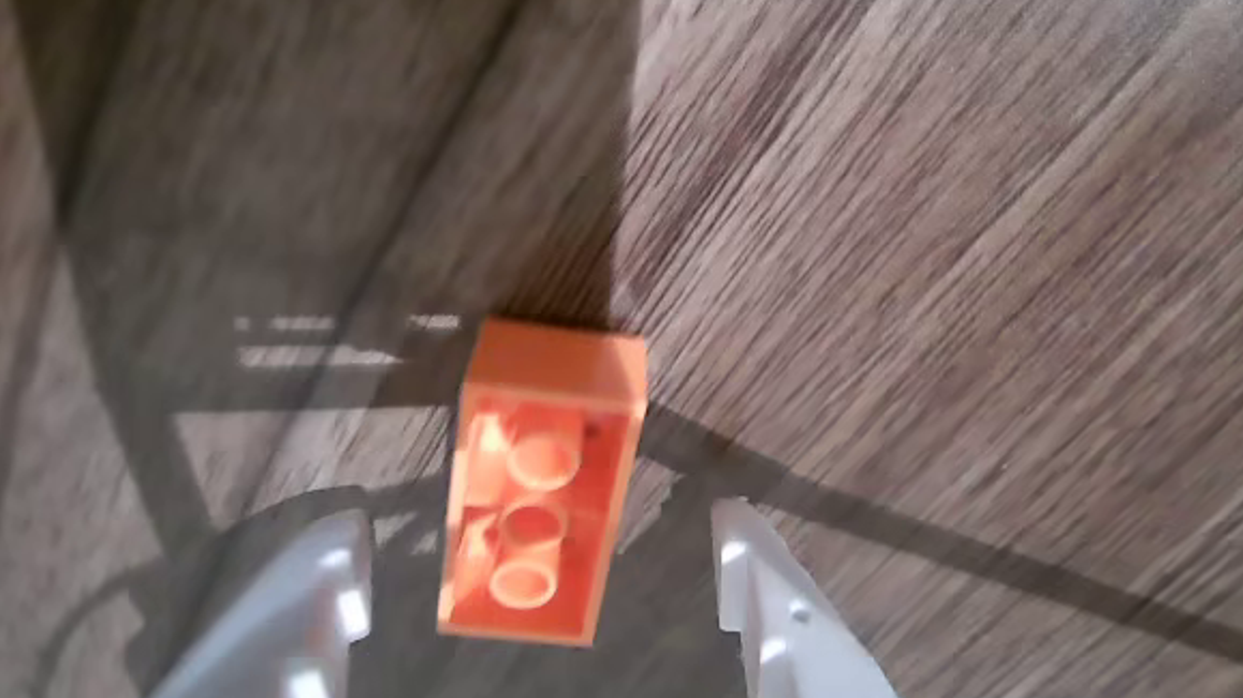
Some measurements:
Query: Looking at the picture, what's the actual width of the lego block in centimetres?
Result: 1.6
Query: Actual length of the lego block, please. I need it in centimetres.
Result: 3.3
